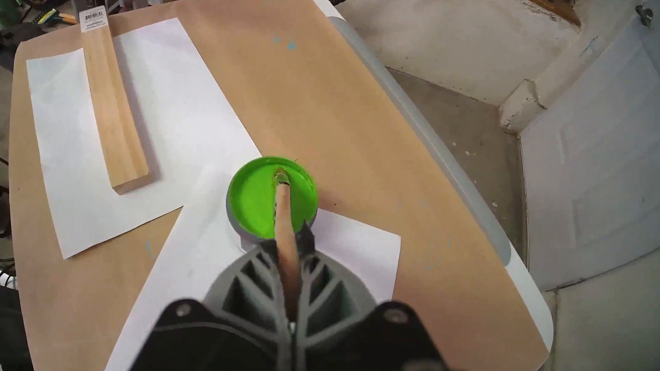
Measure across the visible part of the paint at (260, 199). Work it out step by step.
Real span ≈ 7.1 cm
Edge pixels: (226, 209), (315, 184)
Span in the image = √((315 − 226)² + (209 − 184)²) = 92 px
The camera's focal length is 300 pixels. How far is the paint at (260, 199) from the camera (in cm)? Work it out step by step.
Distance = focal length × real span ÷ span in the image = 300 × 7.1 ÷ 92 = 23.2 cm
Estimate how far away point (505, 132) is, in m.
1.437
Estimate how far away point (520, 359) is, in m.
0.254
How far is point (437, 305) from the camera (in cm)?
27.4
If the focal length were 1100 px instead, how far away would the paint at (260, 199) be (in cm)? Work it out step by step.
Distance = focal length × real span ÷ span in the image = 1100 × 7.1 ÷ 92 = 84.9 cm
